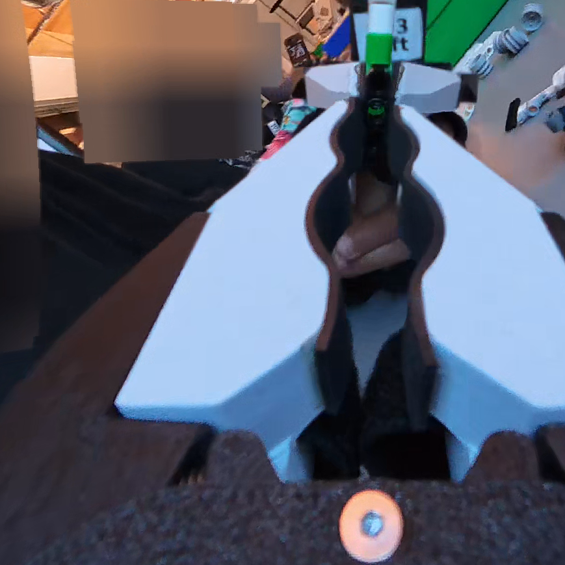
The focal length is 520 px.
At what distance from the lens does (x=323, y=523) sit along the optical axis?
0.056 meters

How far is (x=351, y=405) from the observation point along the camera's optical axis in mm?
244

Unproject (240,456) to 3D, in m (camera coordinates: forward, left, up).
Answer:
(0.066, 0.003, -0.018)

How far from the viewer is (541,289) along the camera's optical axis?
76 millimetres

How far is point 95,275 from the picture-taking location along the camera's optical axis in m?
0.369

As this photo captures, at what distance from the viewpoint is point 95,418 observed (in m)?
0.073

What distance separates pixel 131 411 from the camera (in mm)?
73

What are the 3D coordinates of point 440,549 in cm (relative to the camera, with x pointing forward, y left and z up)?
(5.3, -1.5, -2.4)

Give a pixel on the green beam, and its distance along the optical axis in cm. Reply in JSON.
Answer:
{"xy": [378, 46], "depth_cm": 13.2}

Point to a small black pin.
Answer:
(374, 132)

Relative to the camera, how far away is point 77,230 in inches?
15.34

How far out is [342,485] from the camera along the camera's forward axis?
58mm
